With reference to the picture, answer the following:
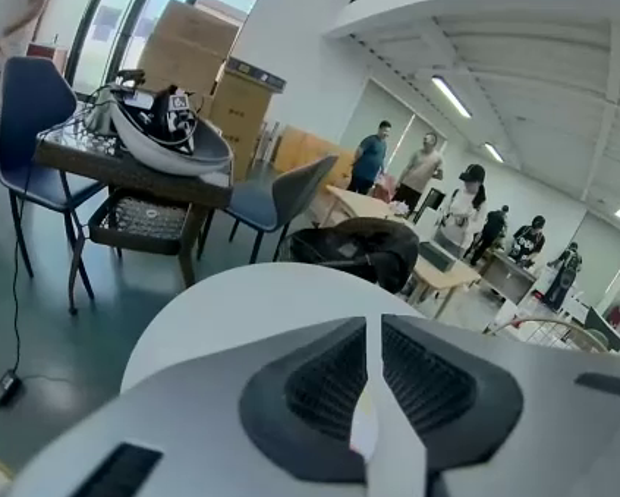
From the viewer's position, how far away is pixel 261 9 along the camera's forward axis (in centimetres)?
207.6

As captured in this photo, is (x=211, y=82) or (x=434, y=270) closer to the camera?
(x=434, y=270)

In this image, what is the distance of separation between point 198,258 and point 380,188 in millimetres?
3453

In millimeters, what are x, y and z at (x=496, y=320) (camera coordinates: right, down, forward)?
(830, 382, 800)

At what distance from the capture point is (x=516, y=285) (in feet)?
7.24

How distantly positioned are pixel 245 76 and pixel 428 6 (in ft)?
6.04

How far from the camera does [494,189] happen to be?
3730 millimetres

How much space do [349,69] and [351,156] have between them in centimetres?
156.0

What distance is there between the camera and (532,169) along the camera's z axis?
298.7cm

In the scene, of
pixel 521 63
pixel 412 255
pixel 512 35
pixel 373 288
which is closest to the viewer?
pixel 373 288

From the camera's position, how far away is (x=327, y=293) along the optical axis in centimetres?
41.2

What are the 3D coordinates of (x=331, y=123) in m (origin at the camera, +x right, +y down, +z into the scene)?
(0.308, -2.164, 3.472)

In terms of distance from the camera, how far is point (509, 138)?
2747mm

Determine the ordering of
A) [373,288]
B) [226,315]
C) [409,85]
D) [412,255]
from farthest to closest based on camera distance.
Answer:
[409,85], [412,255], [373,288], [226,315]

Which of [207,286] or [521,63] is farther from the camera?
[521,63]

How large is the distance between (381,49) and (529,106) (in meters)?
2.42

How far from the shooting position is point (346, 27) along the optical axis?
1972mm

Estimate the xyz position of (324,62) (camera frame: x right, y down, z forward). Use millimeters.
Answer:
(77, -2900, 2754)

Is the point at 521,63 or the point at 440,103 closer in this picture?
the point at 521,63

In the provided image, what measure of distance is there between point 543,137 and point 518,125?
0.46m

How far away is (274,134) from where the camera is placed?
3.20 metres

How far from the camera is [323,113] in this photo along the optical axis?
3.32 metres

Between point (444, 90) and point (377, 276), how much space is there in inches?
122.02
